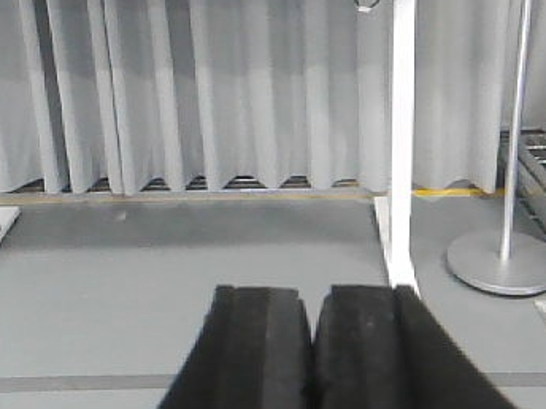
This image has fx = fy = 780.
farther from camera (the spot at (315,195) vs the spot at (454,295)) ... The spot at (315,195).
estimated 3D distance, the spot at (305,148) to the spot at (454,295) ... 0.67 metres.
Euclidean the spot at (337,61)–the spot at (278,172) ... 0.37 metres.
